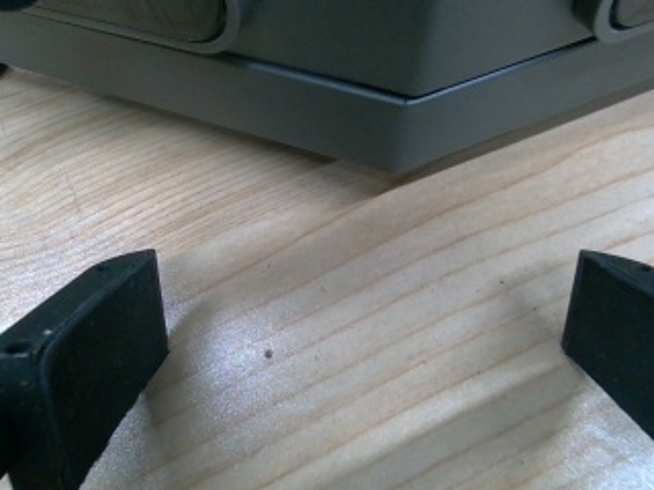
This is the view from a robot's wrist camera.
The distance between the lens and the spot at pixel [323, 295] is 13.4 centimeters.
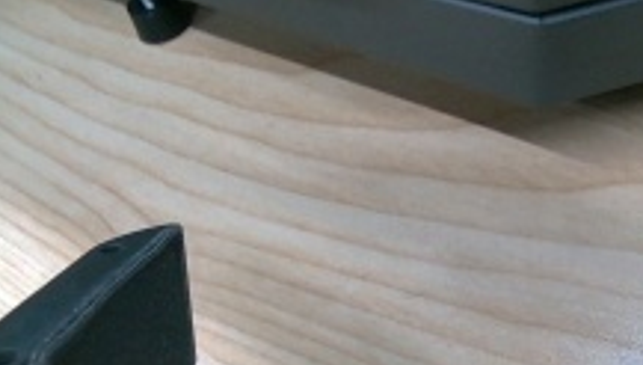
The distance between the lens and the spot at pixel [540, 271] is 12.2 centimeters.
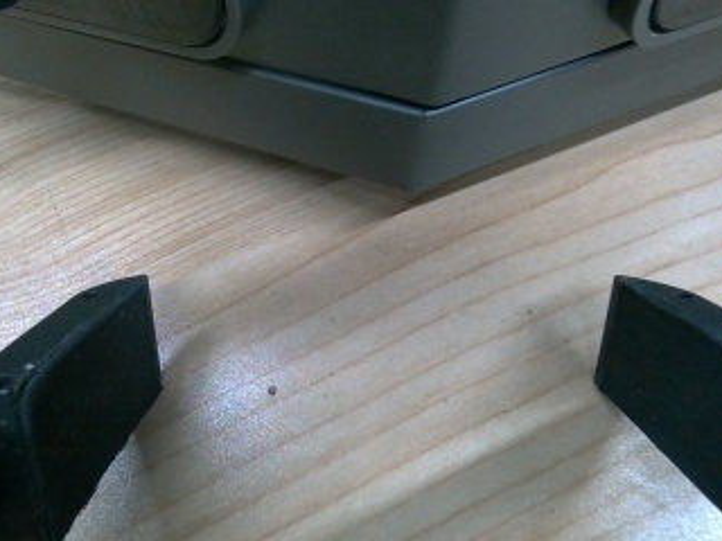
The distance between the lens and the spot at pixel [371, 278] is 14.3 centimeters.
